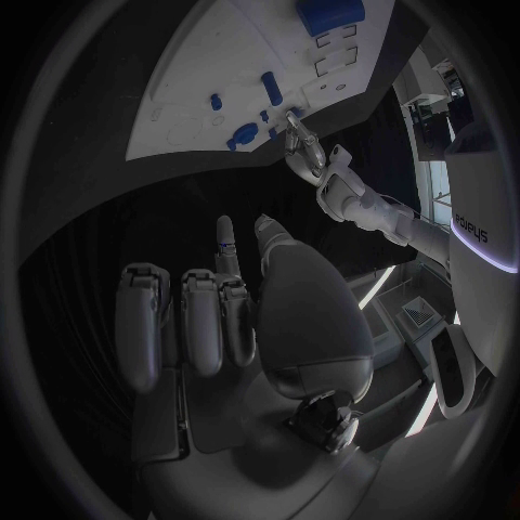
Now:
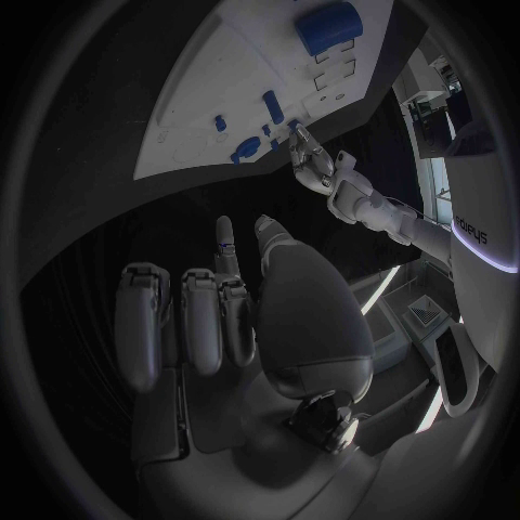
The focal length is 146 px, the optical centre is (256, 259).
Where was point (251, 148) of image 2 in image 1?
[249, 135]
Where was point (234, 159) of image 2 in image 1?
[231, 146]
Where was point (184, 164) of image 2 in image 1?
[179, 146]
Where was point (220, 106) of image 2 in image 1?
[216, 85]
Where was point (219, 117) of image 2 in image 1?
[215, 96]
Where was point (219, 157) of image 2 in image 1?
[215, 142]
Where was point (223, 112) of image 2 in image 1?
[220, 90]
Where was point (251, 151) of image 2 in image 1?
[249, 137]
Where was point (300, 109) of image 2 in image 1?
[300, 97]
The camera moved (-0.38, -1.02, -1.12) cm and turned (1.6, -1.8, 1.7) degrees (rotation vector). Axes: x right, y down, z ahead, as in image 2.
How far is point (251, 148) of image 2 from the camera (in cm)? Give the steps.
In image 1: (249, 135)
Lens distortion: too large to triangulate
Depth by eye ≈ 30.6 cm
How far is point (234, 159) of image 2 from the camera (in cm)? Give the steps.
In image 1: (231, 146)
Lens distortion: too large to triangulate
Depth by eye ≈ 32.5 cm
